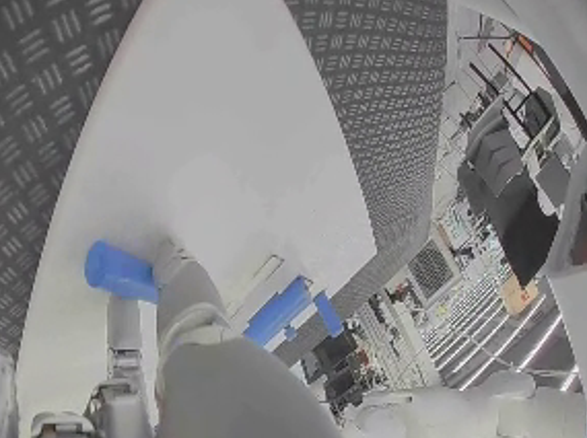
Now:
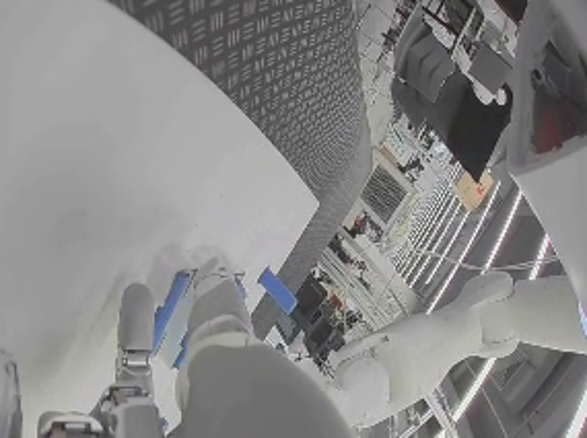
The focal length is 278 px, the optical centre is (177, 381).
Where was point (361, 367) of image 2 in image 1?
[383, 417]
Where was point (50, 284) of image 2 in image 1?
[191, 215]
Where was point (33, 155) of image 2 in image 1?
[225, 113]
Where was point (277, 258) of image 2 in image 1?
[335, 282]
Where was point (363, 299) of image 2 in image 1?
[391, 364]
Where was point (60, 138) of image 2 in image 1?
[243, 112]
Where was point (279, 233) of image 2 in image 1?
[340, 263]
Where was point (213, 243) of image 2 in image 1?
[296, 246]
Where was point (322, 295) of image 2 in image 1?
[352, 346]
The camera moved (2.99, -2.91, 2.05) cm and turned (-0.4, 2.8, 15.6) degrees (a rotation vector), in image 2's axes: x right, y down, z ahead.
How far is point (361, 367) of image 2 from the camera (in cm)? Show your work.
Same point in image 1: (383, 417)
Lens distortion: too large to triangulate
Depth by eye ≈ 36.3 cm
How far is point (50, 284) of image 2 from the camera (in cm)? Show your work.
Same point in image 1: (191, 215)
Lens distortion: too large to triangulate
Depth by eye ≈ 9.0 cm
